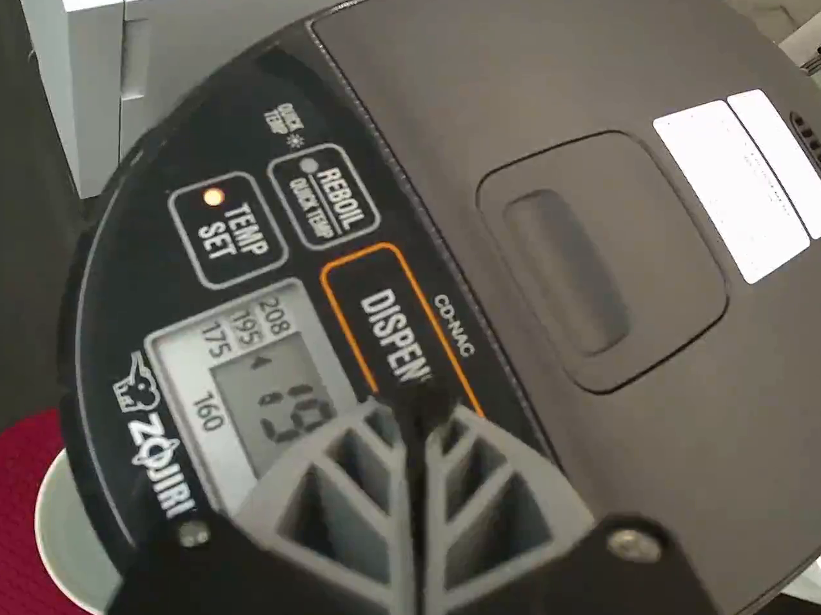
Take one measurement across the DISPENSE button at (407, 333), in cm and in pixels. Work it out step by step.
True size ≈ 1.9 cm
Endpoints: (357, 358), (437, 320)
Apparent size = √((437 − 357)² + (358 − 320)²) = 89 px
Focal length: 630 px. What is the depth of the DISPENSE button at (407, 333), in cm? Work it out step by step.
Distance = focal length × true size / apparent size = 630 × 1.9 / 89 = 13.4 cm
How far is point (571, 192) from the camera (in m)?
0.16
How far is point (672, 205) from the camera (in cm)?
16.5
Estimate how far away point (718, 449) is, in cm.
14.4
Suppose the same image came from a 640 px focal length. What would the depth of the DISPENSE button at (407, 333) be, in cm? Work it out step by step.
Distance = focal length × true size / apparent size = 640 × 1.9 / 89 = 13.7 cm
